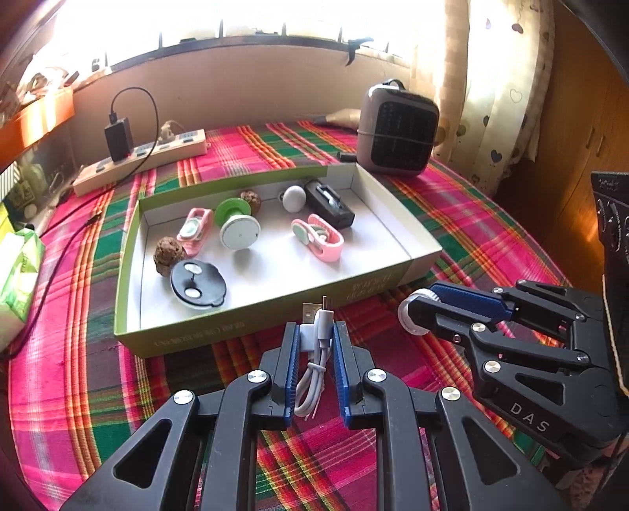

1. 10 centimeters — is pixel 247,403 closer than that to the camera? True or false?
true
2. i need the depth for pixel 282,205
24.1 centimeters
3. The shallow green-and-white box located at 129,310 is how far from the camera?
12.6 centimeters
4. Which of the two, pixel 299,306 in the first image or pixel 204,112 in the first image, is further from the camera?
pixel 204,112 in the first image
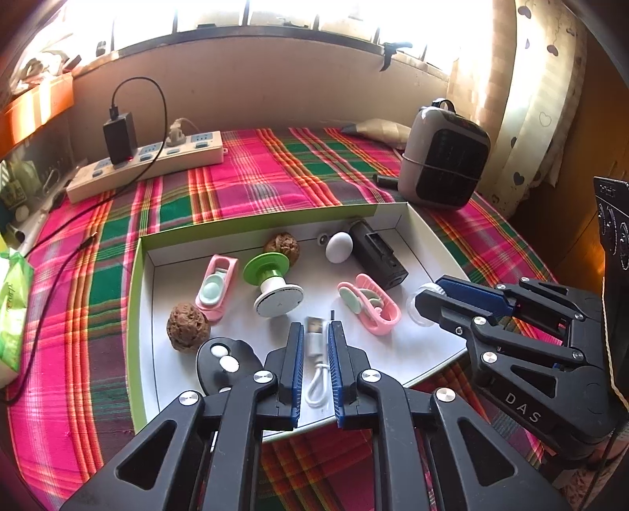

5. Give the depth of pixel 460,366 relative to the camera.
15.5 centimeters
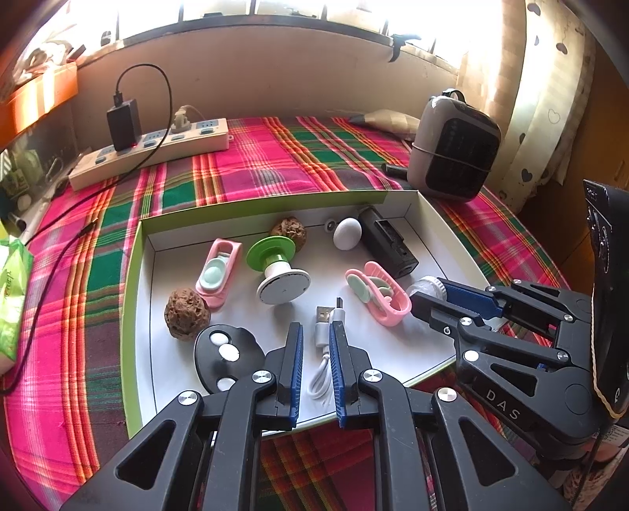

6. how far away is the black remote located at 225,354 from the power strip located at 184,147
27.2 centimeters
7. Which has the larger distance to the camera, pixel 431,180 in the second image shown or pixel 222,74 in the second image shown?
pixel 222,74 in the second image shown
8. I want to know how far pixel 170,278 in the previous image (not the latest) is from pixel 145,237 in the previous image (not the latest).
3.8 centimeters
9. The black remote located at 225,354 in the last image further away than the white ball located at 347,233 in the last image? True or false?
false
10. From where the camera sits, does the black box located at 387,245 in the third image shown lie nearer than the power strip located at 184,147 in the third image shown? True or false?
true
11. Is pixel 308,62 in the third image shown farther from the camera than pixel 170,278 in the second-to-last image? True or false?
true
